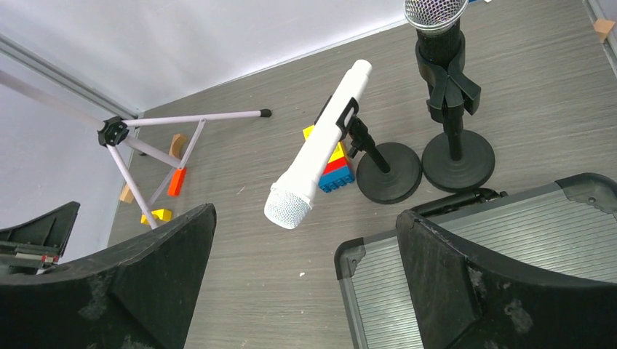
Comparing the white microphone @ (288, 207) with the black round-based holder @ (459, 154), the object closer to the gripper's fingertips is the white microphone.
The displacement taking the black grey-headed microphone @ (442, 21) to the white microphone @ (288, 207), expressed in the camera's left/right, up/down and forward/back, is 132 millimetres to the left, 161 millimetres down and 58 millimetres forward.
